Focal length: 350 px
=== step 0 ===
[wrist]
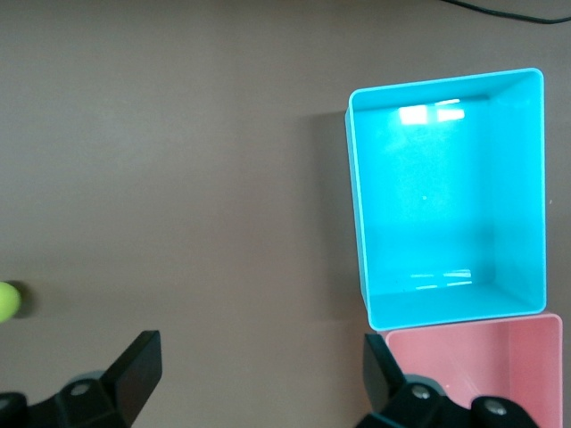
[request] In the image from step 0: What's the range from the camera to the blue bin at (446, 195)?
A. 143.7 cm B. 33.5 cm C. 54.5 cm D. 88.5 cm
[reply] C. 54.5 cm
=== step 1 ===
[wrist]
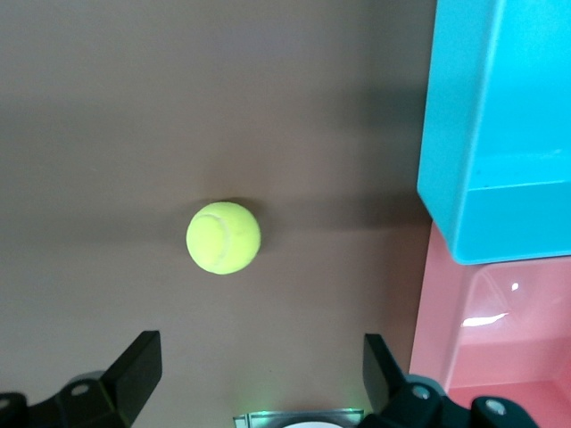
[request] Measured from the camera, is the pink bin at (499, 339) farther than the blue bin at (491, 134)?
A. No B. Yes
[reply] B. Yes
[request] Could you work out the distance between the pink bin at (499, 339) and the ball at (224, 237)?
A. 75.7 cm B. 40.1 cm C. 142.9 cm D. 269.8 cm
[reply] B. 40.1 cm
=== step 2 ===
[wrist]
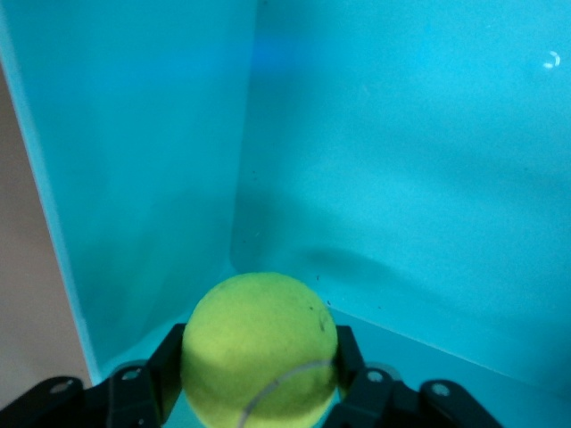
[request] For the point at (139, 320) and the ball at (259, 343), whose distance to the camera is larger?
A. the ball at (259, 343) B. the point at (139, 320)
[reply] B. the point at (139, 320)
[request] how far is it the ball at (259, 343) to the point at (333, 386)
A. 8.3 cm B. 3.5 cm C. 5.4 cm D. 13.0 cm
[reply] B. 3.5 cm
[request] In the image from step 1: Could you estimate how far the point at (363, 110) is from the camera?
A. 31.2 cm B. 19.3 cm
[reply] A. 31.2 cm
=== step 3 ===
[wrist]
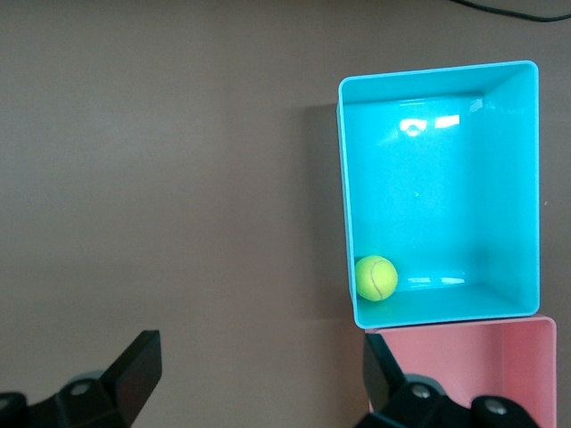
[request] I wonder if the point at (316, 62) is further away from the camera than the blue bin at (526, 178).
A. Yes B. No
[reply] A. Yes
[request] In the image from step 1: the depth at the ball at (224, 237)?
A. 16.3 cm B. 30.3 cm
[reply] B. 30.3 cm
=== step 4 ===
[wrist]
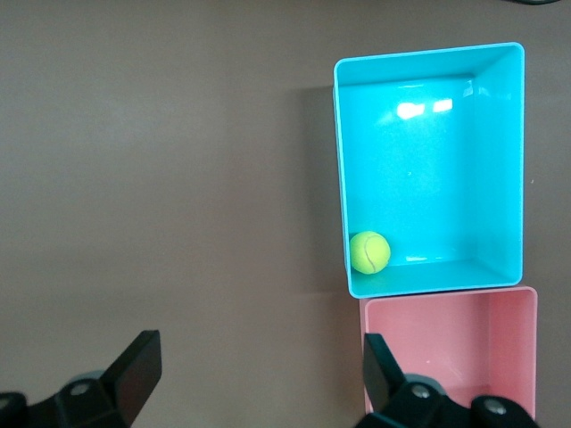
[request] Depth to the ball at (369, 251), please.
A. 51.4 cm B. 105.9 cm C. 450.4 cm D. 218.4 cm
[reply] A. 51.4 cm
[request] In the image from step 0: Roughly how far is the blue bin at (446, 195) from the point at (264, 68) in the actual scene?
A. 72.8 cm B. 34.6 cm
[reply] B. 34.6 cm
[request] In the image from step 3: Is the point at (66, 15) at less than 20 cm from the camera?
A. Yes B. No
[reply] B. No
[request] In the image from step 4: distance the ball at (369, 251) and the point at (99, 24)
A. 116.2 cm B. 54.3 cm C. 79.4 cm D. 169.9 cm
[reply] B. 54.3 cm
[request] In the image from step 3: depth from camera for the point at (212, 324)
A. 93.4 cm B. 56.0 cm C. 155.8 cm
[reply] B. 56.0 cm
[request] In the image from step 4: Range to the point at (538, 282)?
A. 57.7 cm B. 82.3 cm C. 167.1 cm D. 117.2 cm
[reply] A. 57.7 cm
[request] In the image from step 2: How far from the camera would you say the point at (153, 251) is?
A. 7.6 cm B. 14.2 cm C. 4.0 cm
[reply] B. 14.2 cm
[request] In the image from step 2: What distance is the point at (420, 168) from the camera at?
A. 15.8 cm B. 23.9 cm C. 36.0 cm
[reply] A. 15.8 cm
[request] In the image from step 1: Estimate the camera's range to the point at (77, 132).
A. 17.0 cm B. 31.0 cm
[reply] B. 31.0 cm
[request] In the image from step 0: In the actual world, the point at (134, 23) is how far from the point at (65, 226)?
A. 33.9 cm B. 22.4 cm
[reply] A. 33.9 cm
